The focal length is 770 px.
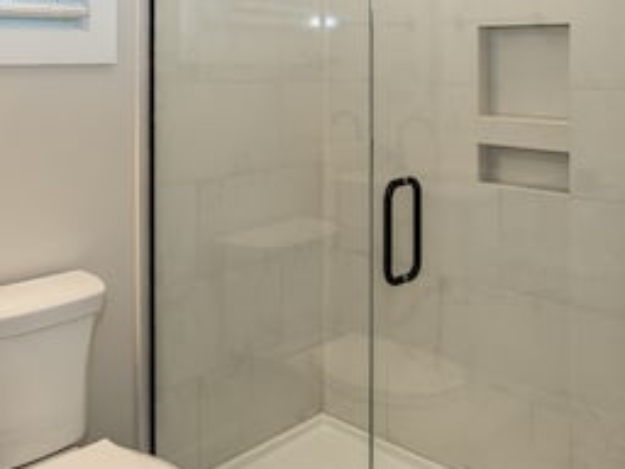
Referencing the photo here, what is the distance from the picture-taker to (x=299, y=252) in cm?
253

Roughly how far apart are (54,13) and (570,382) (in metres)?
1.66

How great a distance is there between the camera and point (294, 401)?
2563 millimetres

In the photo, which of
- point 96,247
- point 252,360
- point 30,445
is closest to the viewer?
point 30,445

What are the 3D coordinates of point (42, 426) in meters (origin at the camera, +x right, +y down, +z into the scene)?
(-0.63, 0.44, 1.79)

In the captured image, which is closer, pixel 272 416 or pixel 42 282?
pixel 42 282

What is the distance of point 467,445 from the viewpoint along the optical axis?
96.9 inches

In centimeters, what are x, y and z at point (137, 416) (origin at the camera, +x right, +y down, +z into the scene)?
(-52, 53, 231)

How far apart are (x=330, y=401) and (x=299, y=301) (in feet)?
1.09

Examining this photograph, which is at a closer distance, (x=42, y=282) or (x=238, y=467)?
(x=42, y=282)

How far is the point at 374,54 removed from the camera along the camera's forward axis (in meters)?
2.29

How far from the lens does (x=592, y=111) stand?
2077 millimetres

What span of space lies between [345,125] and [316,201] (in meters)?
0.28

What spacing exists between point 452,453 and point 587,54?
121 cm

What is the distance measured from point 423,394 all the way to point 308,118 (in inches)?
35.4

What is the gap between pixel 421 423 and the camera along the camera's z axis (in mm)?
2491

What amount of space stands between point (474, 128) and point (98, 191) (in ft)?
3.54

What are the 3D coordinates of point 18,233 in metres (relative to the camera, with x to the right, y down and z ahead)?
(-0.75, 0.00, 1.89)

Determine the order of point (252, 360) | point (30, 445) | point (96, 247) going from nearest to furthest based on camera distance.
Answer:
point (30, 445) → point (96, 247) → point (252, 360)

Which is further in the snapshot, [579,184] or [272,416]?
[272,416]

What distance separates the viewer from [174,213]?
2.28 metres

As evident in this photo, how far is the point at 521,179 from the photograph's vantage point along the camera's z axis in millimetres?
2245

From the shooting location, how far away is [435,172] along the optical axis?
7.66ft
